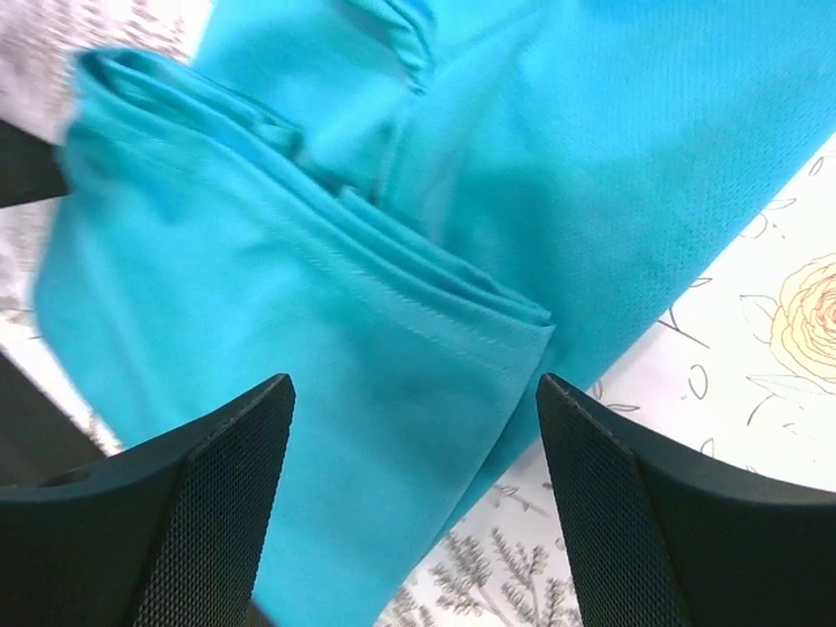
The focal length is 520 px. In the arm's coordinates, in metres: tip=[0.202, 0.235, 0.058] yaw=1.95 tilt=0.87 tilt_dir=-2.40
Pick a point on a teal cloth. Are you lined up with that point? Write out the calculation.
Teal cloth: at (410, 205)
Where the gripper would land, going straight down: (441, 372)
Error right in the picture ≈ -0.010 m
Error up in the picture ≈ 0.055 m
Picture right, in the arm's axes = (cos(yaw), sin(yaw)) = (cos(1.95), sin(1.95)) = (-0.370, 0.929)
Picture up, in the arm's axes = (-sin(yaw), cos(yaw)) = (-0.929, -0.370)
Move = error right × picture right + error up × picture up = -0.010 × (-0.370, 0.929) + 0.055 × (-0.929, -0.370) = (-0.047, -0.030) m
Target = tip + move = (0.202, 0.235) + (-0.047, -0.030) = (0.155, 0.205) m
Length of the move = √((-0.047)² + (-0.030)²) = 0.056 m
Lined up (within 0.02 m)? 0.056 ≥ 0.02, so no
